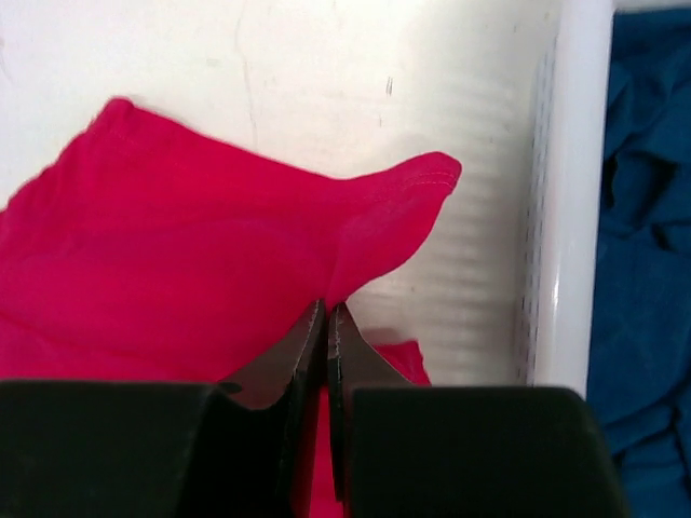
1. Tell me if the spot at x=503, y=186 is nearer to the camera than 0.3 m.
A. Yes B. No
A
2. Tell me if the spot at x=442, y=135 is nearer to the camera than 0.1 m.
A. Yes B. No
B
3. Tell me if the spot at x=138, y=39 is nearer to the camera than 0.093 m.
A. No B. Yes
A
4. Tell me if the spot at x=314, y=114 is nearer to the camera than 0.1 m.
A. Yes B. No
B
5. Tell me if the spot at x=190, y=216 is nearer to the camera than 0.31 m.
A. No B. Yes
B
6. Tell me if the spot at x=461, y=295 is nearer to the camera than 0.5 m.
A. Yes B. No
A
